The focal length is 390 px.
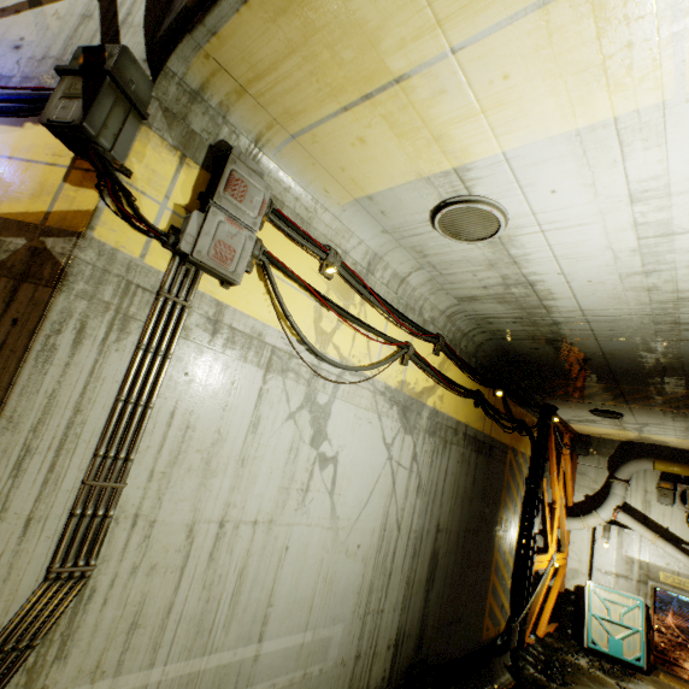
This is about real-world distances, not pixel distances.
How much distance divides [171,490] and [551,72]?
450 centimetres

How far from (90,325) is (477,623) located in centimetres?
981

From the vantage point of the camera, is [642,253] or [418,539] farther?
[418,539]

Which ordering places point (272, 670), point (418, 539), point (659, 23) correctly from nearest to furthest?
point (659, 23), point (272, 670), point (418, 539)

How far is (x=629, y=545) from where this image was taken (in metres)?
13.7

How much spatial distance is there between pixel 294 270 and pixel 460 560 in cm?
696

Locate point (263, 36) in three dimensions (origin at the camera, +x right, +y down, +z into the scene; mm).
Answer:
(-637, -2392, 2984)

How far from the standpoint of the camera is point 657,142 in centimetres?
308

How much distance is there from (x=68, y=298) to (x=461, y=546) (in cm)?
815

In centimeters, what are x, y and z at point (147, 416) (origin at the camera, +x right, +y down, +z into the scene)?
(-169, 62, 326)

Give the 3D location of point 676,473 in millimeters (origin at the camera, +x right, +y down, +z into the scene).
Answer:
(11604, 4548, 13818)

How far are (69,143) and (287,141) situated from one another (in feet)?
6.35

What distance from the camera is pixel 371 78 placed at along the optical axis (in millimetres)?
3114

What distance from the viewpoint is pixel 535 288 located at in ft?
18.6

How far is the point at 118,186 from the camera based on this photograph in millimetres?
3059

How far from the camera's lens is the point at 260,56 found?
124 inches

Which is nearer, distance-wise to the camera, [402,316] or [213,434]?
[213,434]

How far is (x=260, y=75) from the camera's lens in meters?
3.32

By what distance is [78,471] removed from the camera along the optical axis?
9.59 feet

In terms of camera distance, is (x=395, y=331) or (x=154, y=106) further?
(x=395, y=331)

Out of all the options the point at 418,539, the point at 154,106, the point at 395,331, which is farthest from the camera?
the point at 418,539

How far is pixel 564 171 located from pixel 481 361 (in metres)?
5.40

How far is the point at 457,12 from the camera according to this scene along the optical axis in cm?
253
